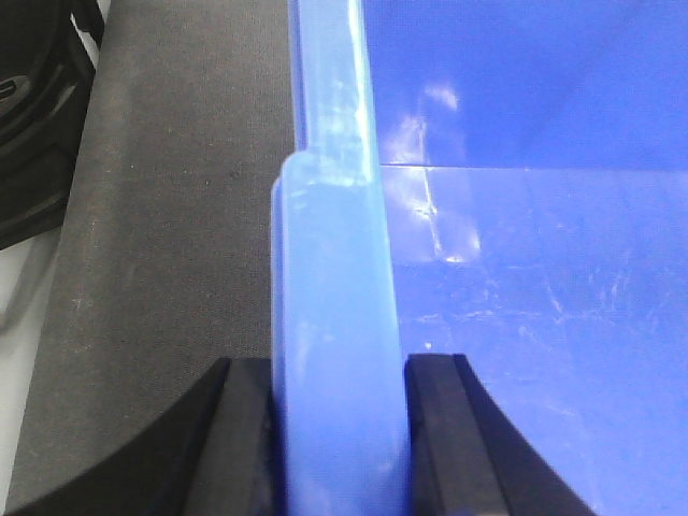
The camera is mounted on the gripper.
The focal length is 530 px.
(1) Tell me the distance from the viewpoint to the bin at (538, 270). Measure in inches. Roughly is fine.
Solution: 12 in.
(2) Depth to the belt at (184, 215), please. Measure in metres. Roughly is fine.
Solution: 0.45 m.
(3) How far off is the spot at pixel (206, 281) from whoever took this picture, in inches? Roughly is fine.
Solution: 17 in.
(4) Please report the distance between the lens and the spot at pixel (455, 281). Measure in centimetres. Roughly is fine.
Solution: 29 cm.
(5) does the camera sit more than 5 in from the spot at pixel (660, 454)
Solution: Yes.
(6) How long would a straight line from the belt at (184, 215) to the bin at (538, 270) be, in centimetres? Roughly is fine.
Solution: 28 cm.
